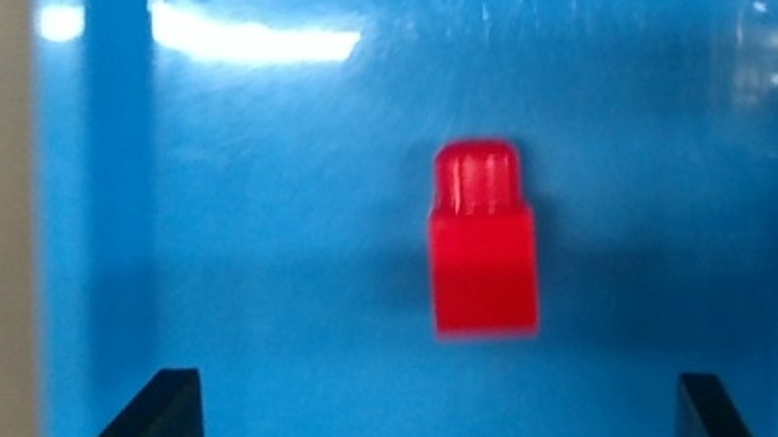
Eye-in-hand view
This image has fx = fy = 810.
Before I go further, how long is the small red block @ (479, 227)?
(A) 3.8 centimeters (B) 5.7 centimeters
B
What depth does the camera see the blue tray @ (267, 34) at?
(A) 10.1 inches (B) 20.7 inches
A
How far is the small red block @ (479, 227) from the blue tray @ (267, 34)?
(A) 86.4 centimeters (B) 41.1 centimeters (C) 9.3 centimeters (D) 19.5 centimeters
C
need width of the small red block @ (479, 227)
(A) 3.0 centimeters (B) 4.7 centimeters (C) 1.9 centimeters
A
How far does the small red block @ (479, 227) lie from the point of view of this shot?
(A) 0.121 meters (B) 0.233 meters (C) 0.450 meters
B
